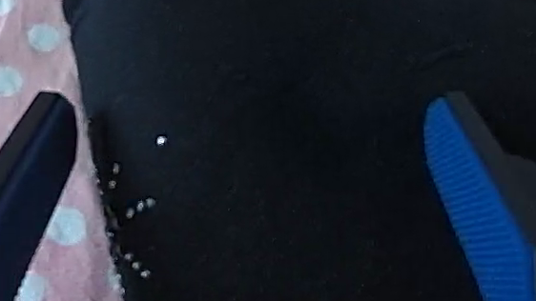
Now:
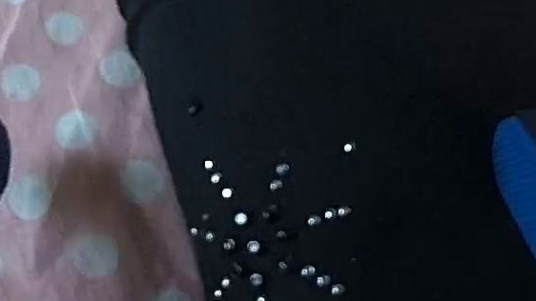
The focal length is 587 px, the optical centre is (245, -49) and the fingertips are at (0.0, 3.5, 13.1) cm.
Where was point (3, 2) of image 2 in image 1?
out of view
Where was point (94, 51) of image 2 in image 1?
[68, 58]
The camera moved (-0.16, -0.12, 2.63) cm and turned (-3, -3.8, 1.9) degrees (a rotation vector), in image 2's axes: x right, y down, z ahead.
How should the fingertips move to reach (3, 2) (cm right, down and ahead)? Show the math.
Same point in image 1: out of view, so can't triangulate
Estimated depth ≈ 14.9 cm
Right of the camera ≈ -6.6 cm
Down from the camera ≈ 1.4 cm
From the fingertips = (right, down, depth) − fingertips = (-6.6, 1.4, 14.9) − (0.0, 3.5, 13.1) = (-6.6, -2.1, 1.8) cm
Would closing now pinch that exact spot? no
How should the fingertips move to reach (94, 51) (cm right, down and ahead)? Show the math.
Same point in image 1: (68, 58)
Lens distortion: too large to triangulate
Estimated depth ≈ 14.2 cm
Right of the camera ≈ -3.8 cm
Down from the camera ≈ 2.5 cm
From the fingertips = (right, down, depth) − fingertips = (-3.8, 2.5, 14.2) − (0.0, 3.5, 13.1) = (-3.8, -1.0, 1.1) cm
Would closing now pinch that exact spot? maybe
